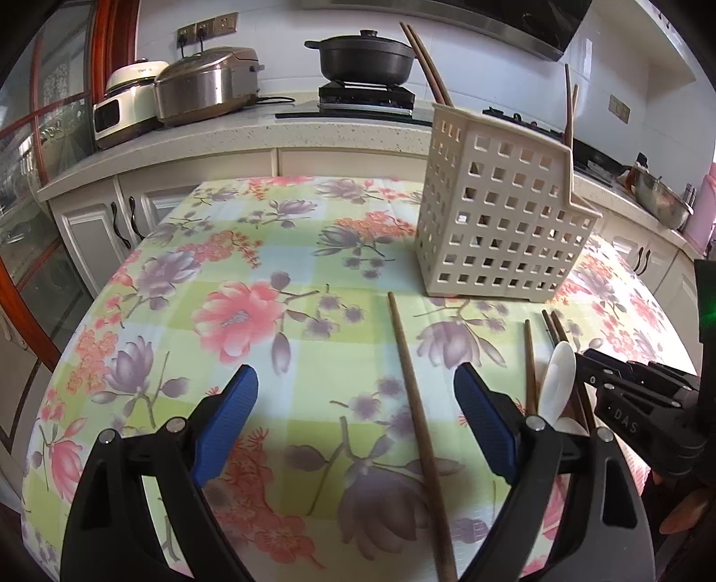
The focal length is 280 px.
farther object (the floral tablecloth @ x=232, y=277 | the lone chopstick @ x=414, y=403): floral tablecloth
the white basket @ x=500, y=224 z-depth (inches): 7
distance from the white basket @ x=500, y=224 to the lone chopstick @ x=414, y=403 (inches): 5
